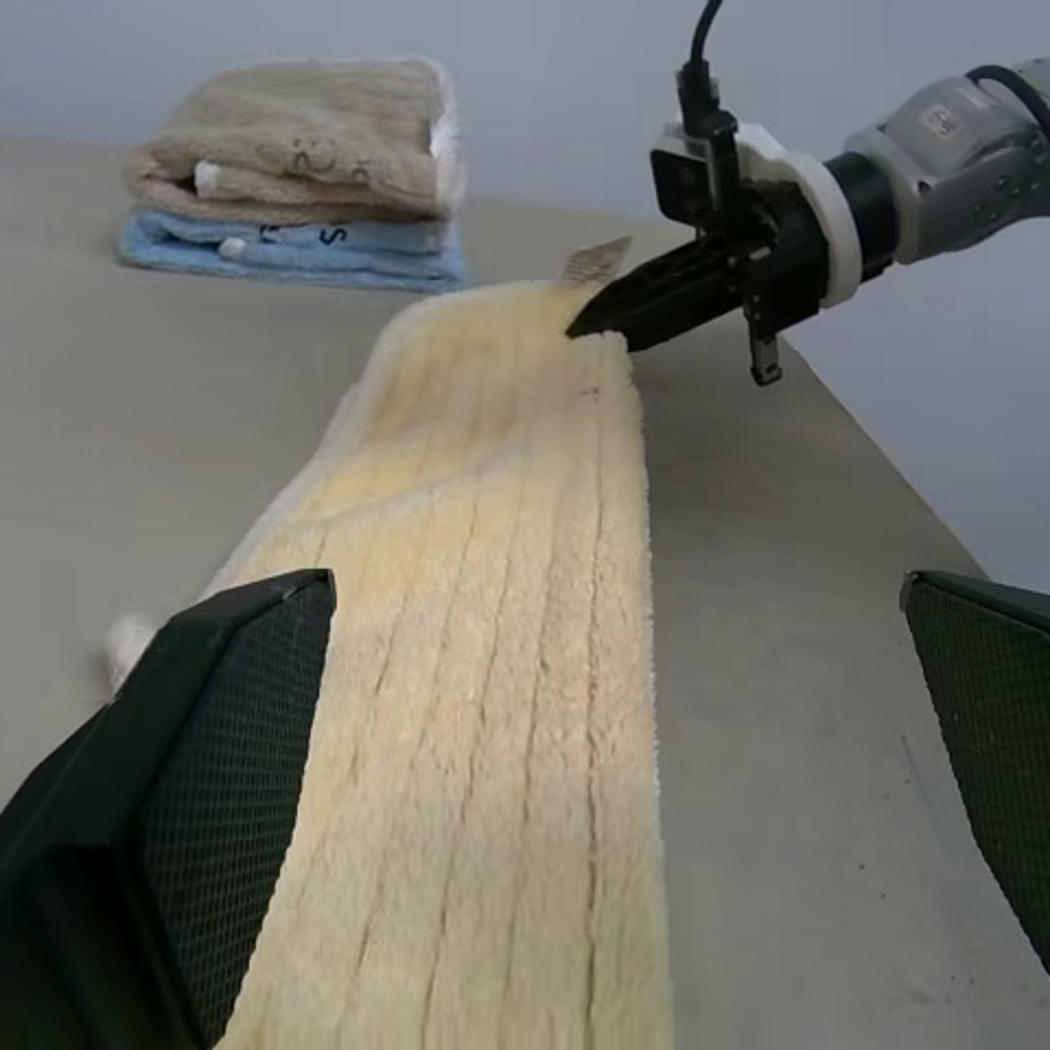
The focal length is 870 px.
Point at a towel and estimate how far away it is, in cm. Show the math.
Location: (283, 143)
Endpoints: (140, 148), (457, 137)
Apparent size = √((457 − 140)² + (148 − 137)²) = 317 px
Real size ≈ 14.0 cm
Distance from the camera = focal length × real size / apparent size = 870 × 14.0 / 317 = 38.4 cm
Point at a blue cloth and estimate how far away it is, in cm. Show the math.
Location: (414, 257)
Endpoints: (118, 242), (461, 259)
Apparent size = √((461 − 118)² + (259 − 242)²) = 343 px
Real size ≈ 15.8 cm
Distance from the camera = focal length × real size / apparent size = 870 × 15.8 / 343 = 40.1 cm
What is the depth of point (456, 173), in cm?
40.3
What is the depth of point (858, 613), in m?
0.247
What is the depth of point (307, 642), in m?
0.095
